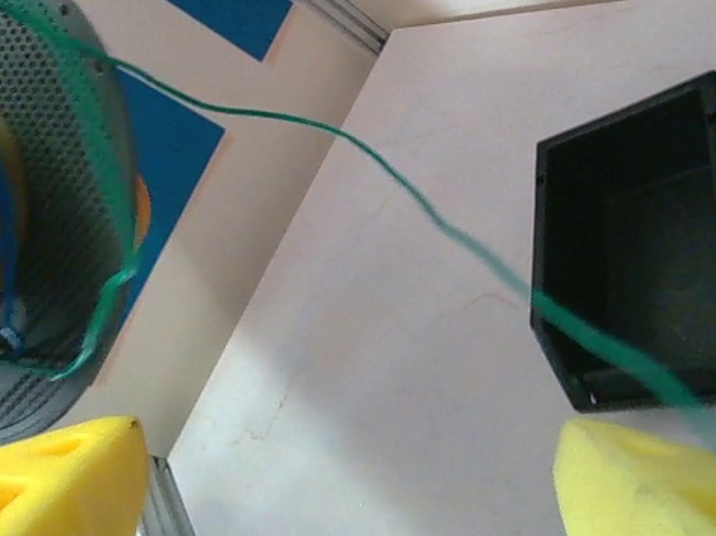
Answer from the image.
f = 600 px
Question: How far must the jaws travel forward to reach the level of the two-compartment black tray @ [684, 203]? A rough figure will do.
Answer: 30 centimetres

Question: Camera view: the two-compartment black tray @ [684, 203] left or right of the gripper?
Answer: right

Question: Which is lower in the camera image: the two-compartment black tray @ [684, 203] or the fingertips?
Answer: the fingertips

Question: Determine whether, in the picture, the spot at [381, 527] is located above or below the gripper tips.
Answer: below

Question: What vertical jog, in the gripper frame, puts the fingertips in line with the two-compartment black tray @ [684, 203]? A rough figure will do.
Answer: down 9 centimetres

